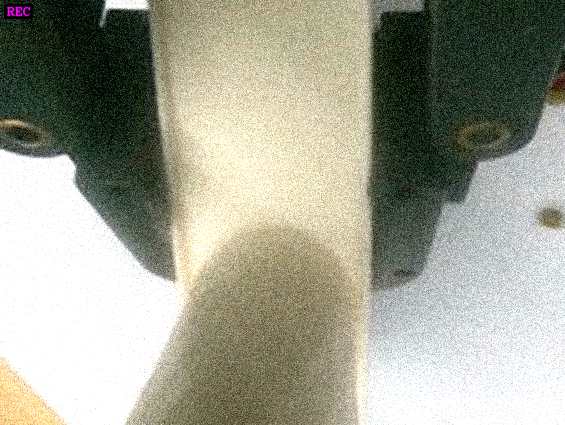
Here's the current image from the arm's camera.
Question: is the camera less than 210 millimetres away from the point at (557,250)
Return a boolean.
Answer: true

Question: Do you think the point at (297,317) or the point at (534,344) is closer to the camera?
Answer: the point at (297,317)

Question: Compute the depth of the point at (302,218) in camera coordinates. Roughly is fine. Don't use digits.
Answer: ninety-two millimetres

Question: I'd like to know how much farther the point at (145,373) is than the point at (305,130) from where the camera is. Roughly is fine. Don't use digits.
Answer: one hundred fifty-four millimetres

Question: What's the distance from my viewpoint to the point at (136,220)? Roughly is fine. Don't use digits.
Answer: ninety millimetres

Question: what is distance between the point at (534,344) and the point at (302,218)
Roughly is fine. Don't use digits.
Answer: one hundred millimetres

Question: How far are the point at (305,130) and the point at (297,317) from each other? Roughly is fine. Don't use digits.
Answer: twenty-five millimetres

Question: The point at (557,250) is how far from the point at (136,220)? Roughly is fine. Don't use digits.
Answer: one hundred five millimetres

